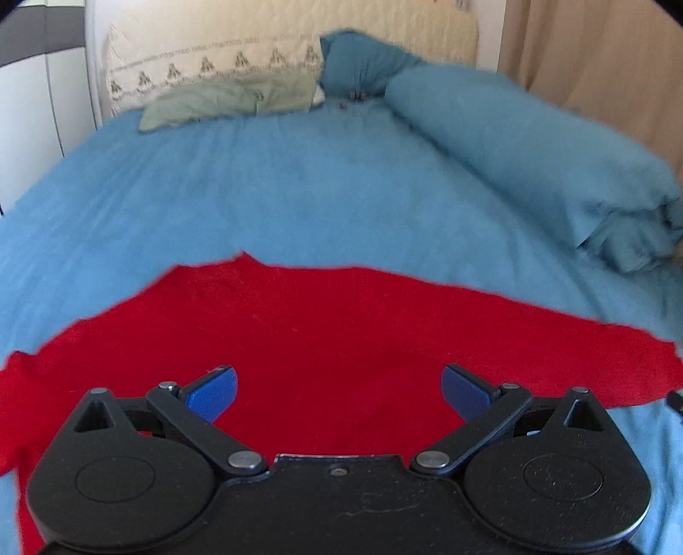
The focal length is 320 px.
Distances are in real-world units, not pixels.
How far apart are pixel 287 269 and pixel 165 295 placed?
141 mm

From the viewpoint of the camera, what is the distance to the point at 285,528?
0.141ft

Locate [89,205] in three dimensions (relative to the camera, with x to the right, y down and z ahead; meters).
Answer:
(-0.486, -0.179, 0.460)

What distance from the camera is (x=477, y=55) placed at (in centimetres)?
115.1

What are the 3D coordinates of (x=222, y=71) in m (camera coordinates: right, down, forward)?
(-0.489, -0.946, 1.019)

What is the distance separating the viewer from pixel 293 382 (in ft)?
0.826

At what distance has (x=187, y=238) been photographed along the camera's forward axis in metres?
0.392

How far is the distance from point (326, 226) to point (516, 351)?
28.3 centimetres

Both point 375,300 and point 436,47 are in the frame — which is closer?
point 375,300

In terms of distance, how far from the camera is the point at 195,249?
375mm

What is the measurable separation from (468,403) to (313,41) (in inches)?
56.76

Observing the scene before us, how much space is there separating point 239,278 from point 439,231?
0.898 feet

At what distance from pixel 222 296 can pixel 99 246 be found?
0.839 feet

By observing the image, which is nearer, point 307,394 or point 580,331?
point 307,394

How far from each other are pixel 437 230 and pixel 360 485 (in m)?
0.415

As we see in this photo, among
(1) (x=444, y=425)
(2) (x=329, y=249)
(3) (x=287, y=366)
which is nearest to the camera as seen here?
(1) (x=444, y=425)

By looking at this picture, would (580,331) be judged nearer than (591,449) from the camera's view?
No

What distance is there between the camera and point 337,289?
331mm

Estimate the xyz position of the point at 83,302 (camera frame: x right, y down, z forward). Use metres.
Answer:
(-0.313, 0.007, 0.297)

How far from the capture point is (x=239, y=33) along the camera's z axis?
931 mm

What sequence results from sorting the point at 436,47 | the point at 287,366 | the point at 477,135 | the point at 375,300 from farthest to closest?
the point at 436,47
the point at 477,135
the point at 375,300
the point at 287,366

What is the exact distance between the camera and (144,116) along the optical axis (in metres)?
0.787

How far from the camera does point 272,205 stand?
0.457m
